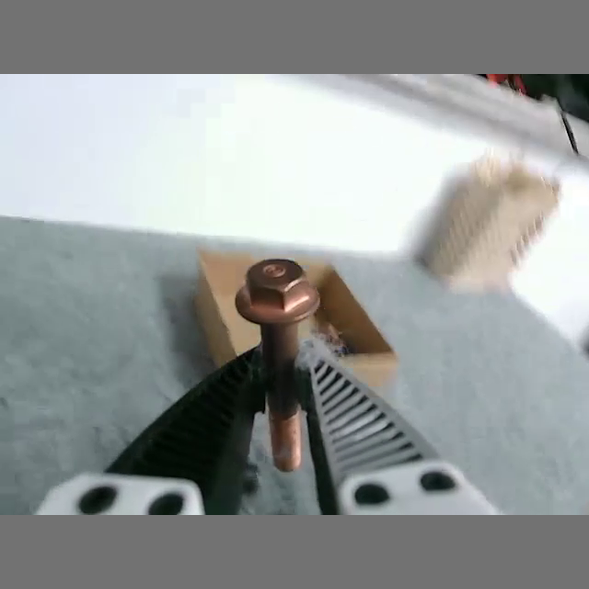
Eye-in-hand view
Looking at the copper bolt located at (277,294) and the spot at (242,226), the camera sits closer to the copper bolt located at (277,294).
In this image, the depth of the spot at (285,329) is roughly 11cm.
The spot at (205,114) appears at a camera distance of 45cm.
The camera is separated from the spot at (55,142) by 41cm.
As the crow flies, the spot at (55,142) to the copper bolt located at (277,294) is 41cm.
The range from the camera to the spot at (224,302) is 44cm.
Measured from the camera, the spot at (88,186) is 45cm away.
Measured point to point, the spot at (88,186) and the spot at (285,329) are 42cm apart.
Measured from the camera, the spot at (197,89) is 43cm away.
